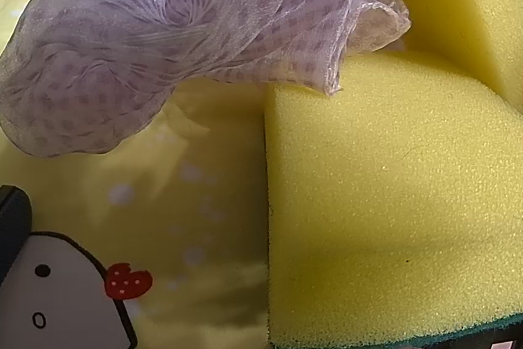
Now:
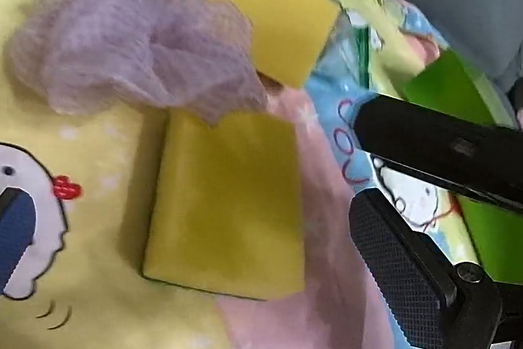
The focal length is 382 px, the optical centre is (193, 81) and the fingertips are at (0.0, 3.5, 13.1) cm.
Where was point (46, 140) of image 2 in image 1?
[91, 214]
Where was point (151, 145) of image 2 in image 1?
[251, 166]
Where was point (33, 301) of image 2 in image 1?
out of view
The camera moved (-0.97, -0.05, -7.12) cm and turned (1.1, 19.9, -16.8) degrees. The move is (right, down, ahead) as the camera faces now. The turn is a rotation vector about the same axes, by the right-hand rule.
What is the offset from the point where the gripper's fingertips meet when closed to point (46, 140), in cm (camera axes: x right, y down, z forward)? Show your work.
Same point in image 1: (91, 214)
Lens distortion: large, but it has little effect on this depth
Corrected for the turn = (91, 214) rotated by (-1.1, -19.9, 16.8) degrees = (-119, 185)
Disparity in x = -119 - 46 = -165 px
Pixels from centre = -119 - 193 = -312 px
Depth = (focal length * move right - pixels from centre * move ahead) / disparity = (382 * (-0.97) - (-312) * (-7.12)) / (-165) = (-370.54 - 2221.44) / (-165) = -2591.98 / (-165) = 15.7 cm
Right of the camera ≈ -6.4 cm
Down from the camera ≈ 2.6 cm
Offset = (right, down, depth) - fingertips = (-6.4, 2.6, 15.7) - (0.0, 3.5, 13.1) = (-6.4, -0.9, 2.6) cm
Between the fingers? no
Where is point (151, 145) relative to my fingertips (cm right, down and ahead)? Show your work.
Same point in image 1: (251, 166)
Lens distortion: small
Corrected for the turn = (251, 166) rotated by (-1.1, -19.9, 16.8) degrees = (90, 169)
Disparity in x = 90 - 151 = -61 px
Pixels from centre = 90 - 193 = -103 px
Depth = (focal length * move right - pixels from centre * move ahead) / disparity = (382 * (-0.97) - (-103) * (-7.12)) / (-61) = (-370.54 - 733.36) / (-61) = -1103.9 / (-61) = 18.1 cm
Right of the camera = (x - centre x) * depth / focal length = (151 - 193) * 18.1 / 382 = -2.0 cm
Down from the camera = (y - centre y) * depth / focal length = (145 - 81) * 18.1 / 382 = 3.0 cm
Offset = (right, down, depth) - fingertips = (-2.0, 3.0, 18.1) - (0.0, 3.5, 13.1) = (-2.0, -0.5, 5.0) cm
Between the fingers? no
